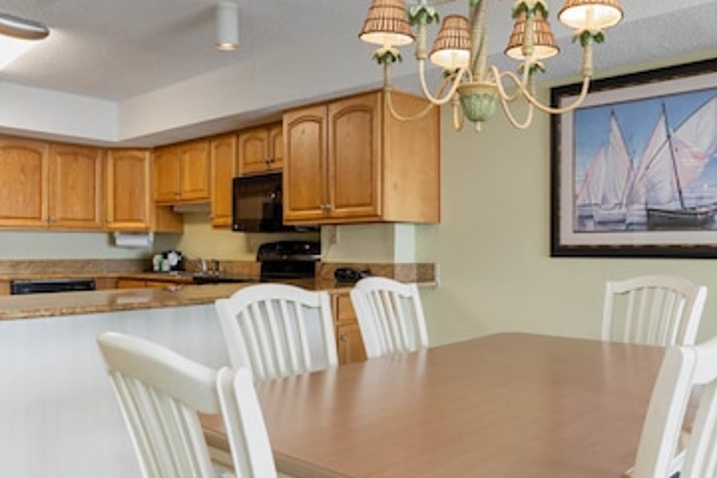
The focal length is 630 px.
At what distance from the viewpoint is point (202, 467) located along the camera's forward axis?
0.87 meters

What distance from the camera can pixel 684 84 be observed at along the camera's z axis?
2.75 metres

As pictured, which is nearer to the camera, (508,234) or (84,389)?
(84,389)

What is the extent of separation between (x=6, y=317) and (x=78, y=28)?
1.94 m

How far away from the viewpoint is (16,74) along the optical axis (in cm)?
440

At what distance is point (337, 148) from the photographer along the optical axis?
3798 mm

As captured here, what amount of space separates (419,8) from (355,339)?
242 centimetres

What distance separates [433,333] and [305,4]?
2040 millimetres

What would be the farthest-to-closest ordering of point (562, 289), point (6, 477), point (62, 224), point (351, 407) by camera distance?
point (62, 224) → point (562, 289) → point (6, 477) → point (351, 407)

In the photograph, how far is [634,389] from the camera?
150cm

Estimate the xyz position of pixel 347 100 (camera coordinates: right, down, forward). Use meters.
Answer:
(-0.05, -0.82, 3.73)

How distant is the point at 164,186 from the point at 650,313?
4.28m

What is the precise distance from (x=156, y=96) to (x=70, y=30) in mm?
1297

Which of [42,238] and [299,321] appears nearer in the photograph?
[299,321]

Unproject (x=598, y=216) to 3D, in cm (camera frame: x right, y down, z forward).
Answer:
(121, -11, 305)

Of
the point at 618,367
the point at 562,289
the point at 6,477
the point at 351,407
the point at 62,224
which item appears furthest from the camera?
the point at 62,224

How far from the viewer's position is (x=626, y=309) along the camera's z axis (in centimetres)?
263

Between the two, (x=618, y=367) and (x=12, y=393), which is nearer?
(x=618, y=367)

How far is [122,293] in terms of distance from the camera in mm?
3018

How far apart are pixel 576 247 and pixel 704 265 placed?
24.3 inches

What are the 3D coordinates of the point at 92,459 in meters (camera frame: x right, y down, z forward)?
(-1.03, 0.86, 2.54)

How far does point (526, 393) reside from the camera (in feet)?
4.91

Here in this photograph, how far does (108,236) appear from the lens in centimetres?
593
